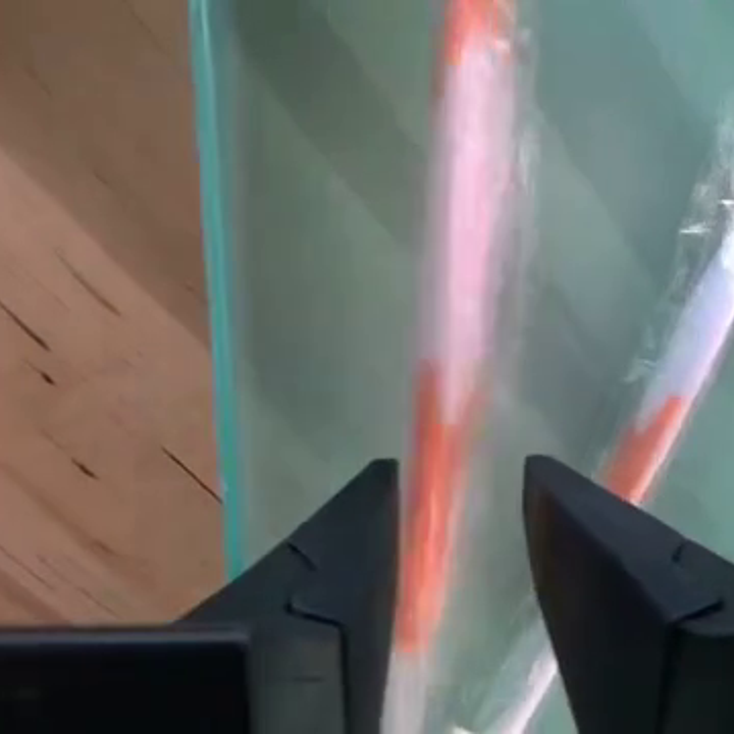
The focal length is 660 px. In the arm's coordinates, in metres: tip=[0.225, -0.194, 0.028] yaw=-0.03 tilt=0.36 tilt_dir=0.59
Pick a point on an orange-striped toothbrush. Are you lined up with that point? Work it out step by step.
Orange-striped toothbrush: pixel (457, 306)
Where the gripper would land: (403, 423)
Error right in the image ≈ 0.012 m
Error up in the image ≈ 0.025 m
Image right, in the arm's axes = (cos(yaw), sin(yaw)) = (cos(-0.03), sin(-0.03)) = (1.000, -0.030)
Image up, in the arm's axes = (-sin(yaw), cos(yaw)) = (0.030, 1.000)
Move = error right · image right + error up · image up = 0.012 · (1.000, -0.030) + 0.025 · (0.030, 1.000) = (0.013, 0.025) m
Goal = tip + move = (0.225, -0.194) + (0.013, 0.025) = (0.238, -0.169) m
Distance to move = √(0.013² + 0.025²) = 0.028 m
Lined up (within 0.02 m)? 0.028 ≥ 0.02, so no
